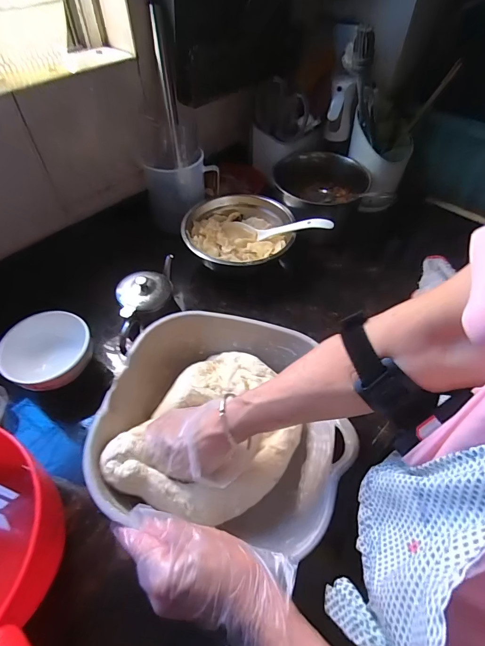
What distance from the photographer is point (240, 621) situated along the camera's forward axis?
259mm

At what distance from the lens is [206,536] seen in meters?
0.292

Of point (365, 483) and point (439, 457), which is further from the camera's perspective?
point (365, 483)

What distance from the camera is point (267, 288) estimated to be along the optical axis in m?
0.611

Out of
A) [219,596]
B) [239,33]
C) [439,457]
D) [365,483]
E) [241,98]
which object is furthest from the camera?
[241,98]

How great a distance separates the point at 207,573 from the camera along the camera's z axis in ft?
0.881

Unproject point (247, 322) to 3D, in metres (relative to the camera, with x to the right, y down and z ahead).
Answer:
(0.007, -0.001, 0.452)

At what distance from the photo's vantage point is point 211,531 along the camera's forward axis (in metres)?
0.298

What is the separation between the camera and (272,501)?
0.435 m

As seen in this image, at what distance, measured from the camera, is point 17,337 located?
1.570ft

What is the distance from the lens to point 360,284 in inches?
24.68

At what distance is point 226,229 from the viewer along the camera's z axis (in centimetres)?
68.0

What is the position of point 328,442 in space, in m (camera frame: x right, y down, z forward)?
(0.090, 0.125, 0.381)

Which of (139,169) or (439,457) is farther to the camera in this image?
(139,169)

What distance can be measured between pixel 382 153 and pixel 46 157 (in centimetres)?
57.2

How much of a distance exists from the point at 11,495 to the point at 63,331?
21.5 centimetres

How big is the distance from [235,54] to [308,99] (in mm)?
146

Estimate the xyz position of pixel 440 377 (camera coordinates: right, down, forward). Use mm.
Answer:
(139, 38, 255)

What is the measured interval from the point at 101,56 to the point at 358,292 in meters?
0.565

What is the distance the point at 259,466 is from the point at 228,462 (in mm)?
33

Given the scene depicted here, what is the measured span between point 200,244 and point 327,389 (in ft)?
1.319

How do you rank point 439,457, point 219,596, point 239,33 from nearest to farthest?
point 439,457 → point 219,596 → point 239,33

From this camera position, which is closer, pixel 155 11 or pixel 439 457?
pixel 439 457
